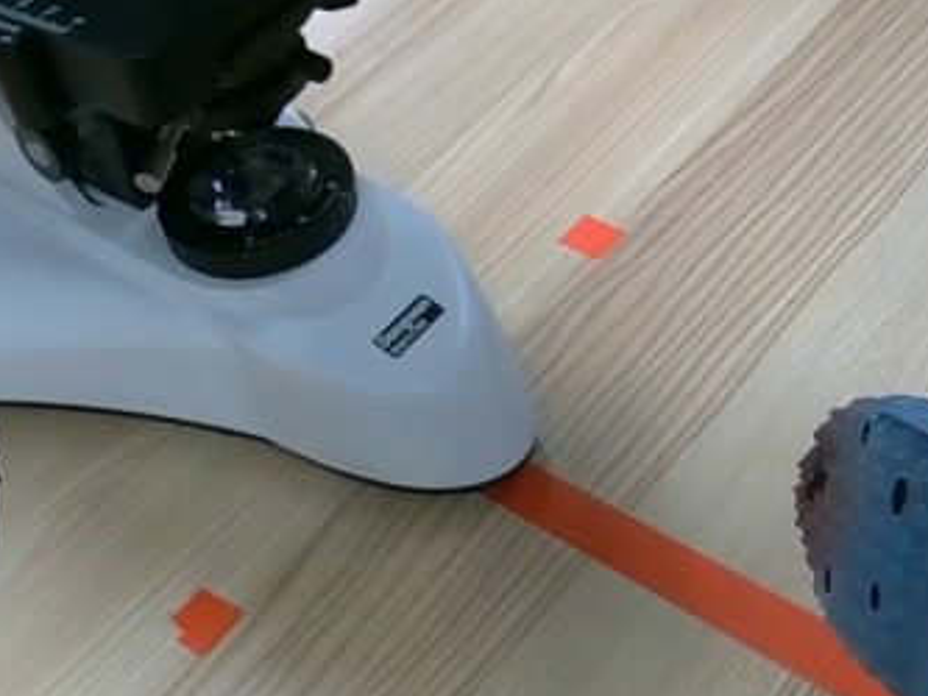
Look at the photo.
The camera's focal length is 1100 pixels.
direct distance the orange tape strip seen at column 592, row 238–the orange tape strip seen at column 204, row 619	0.21 metres.
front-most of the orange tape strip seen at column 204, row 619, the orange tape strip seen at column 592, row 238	The orange tape strip seen at column 204, row 619.
